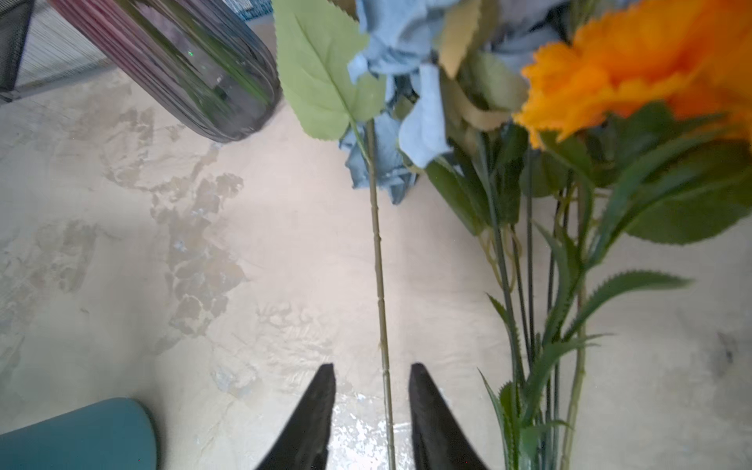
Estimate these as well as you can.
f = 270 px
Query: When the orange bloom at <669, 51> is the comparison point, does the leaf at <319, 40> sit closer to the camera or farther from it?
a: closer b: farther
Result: b
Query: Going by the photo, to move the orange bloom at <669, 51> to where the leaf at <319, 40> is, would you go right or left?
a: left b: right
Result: a
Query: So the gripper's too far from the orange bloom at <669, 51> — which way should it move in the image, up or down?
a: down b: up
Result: b
